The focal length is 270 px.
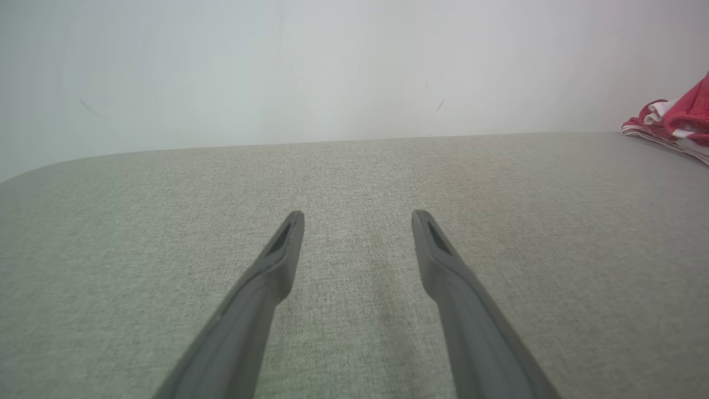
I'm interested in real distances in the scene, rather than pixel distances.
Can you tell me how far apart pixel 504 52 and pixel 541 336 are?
20.28 inches

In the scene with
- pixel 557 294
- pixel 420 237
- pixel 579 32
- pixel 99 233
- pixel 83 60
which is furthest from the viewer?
pixel 579 32

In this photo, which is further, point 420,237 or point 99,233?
point 99,233

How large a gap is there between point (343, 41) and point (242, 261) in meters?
0.403

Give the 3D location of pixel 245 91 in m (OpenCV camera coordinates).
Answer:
(-0.178, -0.199, 0.443)

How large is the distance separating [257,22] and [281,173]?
0.968 feet

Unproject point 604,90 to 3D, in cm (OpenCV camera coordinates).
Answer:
(52.3, -25.0, 52.5)

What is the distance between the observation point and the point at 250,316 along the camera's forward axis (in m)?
0.067

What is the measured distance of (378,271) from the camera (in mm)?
154

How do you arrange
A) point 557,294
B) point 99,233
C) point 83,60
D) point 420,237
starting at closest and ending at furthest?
point 420,237 → point 557,294 → point 99,233 → point 83,60

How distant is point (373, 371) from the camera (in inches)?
4.49

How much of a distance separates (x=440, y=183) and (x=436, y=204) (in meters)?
0.036

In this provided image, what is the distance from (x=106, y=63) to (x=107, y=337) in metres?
0.467

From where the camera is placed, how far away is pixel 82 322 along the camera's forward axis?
0.426 ft

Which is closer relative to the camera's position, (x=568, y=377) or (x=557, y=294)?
(x=568, y=377)

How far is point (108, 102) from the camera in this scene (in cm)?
41.7

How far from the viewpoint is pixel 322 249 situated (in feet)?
0.550

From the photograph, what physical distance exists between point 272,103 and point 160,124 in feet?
0.635

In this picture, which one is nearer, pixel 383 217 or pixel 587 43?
pixel 383 217

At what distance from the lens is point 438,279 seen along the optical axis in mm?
81

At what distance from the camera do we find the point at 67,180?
0.839 feet

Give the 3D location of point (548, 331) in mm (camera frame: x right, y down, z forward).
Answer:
(96, 59, 127)

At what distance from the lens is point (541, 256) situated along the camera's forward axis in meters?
0.164
